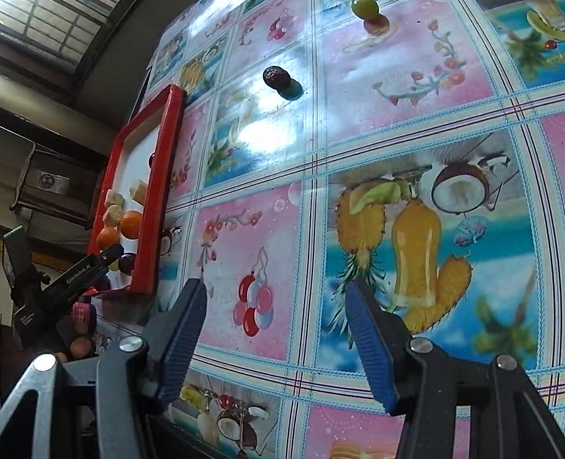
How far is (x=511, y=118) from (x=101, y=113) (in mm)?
2323

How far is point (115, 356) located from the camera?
0.224ft

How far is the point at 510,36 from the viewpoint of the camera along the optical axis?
132 mm

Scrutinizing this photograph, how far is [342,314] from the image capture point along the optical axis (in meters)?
0.170

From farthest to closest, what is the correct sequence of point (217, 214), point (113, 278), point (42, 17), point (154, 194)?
point (42, 17) > point (113, 278) > point (154, 194) > point (217, 214)

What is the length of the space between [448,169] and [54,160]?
204.0cm

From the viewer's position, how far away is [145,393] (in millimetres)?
63

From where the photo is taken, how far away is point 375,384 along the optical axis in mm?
78

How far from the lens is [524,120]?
12.4 centimetres

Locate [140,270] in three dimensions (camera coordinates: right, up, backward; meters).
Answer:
(-0.146, -0.045, -0.292)

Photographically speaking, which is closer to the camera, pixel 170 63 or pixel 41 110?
pixel 170 63

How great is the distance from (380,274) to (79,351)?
11.45 inches

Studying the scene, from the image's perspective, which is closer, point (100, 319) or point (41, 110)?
point (100, 319)

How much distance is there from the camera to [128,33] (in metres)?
1.242

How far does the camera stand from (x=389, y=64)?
0.195 m

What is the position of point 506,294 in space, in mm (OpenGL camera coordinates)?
(107, -33, -116)

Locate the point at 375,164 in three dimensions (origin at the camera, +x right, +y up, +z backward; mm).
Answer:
(59, 40, -185)

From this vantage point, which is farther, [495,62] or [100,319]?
[100,319]

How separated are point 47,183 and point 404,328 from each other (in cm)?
196.4

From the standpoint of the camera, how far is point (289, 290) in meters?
0.200

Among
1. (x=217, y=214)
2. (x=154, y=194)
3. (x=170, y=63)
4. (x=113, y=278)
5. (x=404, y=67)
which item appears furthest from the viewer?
(x=170, y=63)

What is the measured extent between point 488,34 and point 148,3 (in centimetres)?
156.4

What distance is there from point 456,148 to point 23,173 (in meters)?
1.982
